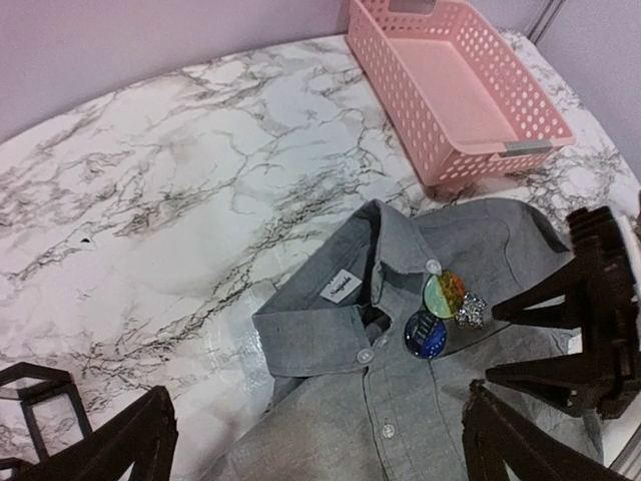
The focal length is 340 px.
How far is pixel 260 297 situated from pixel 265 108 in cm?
21.9

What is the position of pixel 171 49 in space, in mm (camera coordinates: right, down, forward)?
(-187, -239, 368)

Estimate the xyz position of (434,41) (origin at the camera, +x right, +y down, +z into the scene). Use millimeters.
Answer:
(192, -318, 478)

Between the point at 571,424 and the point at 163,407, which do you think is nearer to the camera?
the point at 163,407

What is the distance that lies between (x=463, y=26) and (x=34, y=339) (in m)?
0.698

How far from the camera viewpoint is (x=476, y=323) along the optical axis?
29.8cm

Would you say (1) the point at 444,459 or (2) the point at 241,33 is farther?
(2) the point at 241,33

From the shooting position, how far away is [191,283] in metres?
0.288

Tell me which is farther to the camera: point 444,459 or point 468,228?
point 468,228

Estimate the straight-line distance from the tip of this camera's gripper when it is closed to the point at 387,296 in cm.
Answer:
16.1

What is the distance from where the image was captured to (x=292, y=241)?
31.6 cm

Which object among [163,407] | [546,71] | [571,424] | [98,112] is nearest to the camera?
[163,407]

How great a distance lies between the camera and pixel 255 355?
10.67 inches

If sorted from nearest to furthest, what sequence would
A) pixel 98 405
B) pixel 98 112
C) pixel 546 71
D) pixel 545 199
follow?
pixel 98 405, pixel 98 112, pixel 545 199, pixel 546 71

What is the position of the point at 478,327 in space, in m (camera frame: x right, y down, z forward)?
(0.155, 0.088, 0.297)

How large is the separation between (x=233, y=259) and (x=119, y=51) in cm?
30.0

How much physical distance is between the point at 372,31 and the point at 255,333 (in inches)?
14.24

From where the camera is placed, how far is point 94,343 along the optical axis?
0.829ft

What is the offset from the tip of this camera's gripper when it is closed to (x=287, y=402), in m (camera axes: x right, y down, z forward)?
(-0.021, 0.063, 0.124)

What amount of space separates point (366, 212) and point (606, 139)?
1.809 feet

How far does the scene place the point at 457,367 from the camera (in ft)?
0.913

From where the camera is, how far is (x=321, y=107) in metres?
0.387

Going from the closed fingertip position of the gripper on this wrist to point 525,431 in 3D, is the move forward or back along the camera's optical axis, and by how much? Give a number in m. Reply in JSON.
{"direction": "back", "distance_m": 0.030}

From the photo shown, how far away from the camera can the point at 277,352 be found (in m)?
0.242

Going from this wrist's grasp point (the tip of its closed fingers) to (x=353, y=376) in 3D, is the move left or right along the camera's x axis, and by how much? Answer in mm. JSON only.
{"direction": "right", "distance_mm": 27}

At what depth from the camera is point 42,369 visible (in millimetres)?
196

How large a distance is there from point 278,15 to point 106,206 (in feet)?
1.066
